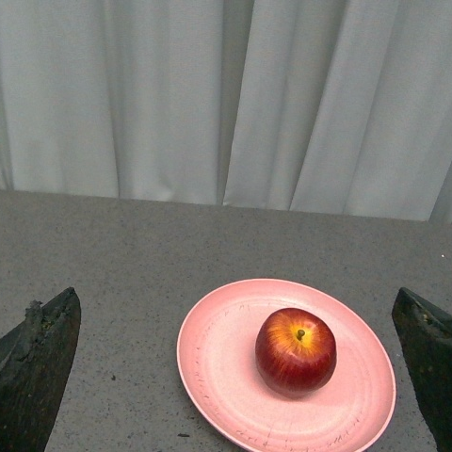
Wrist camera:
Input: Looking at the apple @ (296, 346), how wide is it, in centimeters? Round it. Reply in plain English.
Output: The apple @ (296, 346) is roughly 7 cm across.
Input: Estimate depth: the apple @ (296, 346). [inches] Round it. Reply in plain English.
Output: The range from the camera to the apple @ (296, 346) is 14 in.
